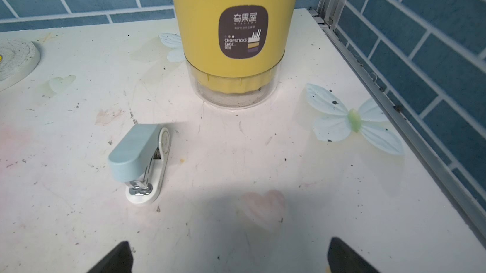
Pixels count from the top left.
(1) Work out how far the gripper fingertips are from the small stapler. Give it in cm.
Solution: The small stapler is 9 cm away.
